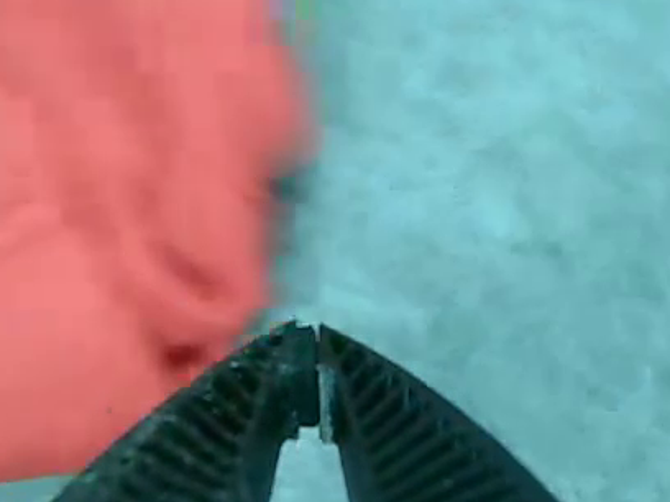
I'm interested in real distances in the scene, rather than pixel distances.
The vector from the spot at x=383, y=145 to the spot at x=619, y=64 has a length of 8 centimetres.
For the spot at x=654, y=463 versus the spot at x=138, y=387, closer to the camera is the spot at x=138, y=387.
The spot at x=633, y=245 is at a depth of 21 centimetres.
